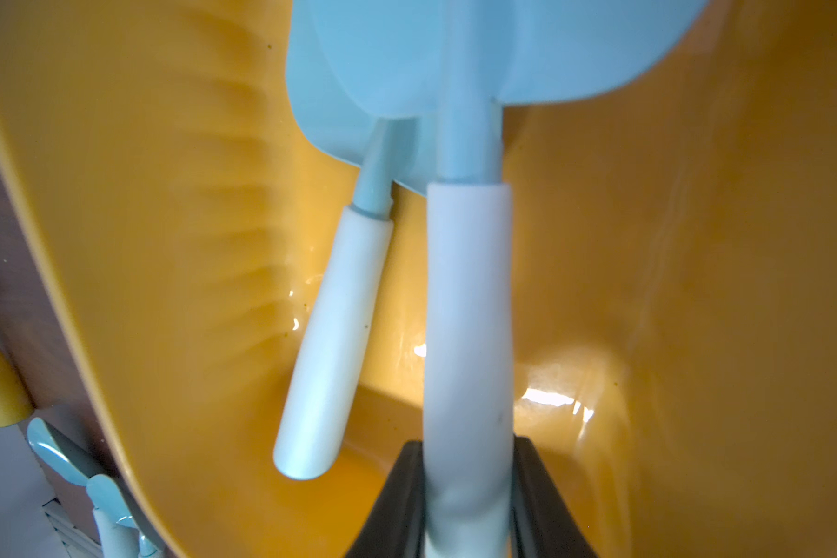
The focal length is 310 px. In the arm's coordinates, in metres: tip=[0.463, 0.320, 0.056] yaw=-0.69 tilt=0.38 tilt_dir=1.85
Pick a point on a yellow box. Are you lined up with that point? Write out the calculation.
Yellow box: pixel (141, 241)
Going straight down, the gripper lands at: (454, 458)
Offset right in the picture: about -0.089 m
Offset up in the picture: about 0.060 m
Picture right, in the arm's axes = (cos(yaw), sin(yaw)) = (cos(-0.69), sin(-0.69)) = (0.771, -0.637)
Picture up, in the arm's axes = (-sin(yaw), cos(yaw)) = (0.637, 0.771)
Move = offset right * picture right + offset up * picture up = -0.089 * (0.771, -0.637) + 0.060 * (0.637, 0.771) = (-0.030, 0.103) m
New position = tip + move = (0.463, 0.320) + (-0.030, 0.103) = (0.433, 0.423) m
Distance to move = sqrt((-0.030)^2 + 0.103^2) = 0.107 m
Lined up (within 0.02 m)? 0.107 >= 0.02, so no
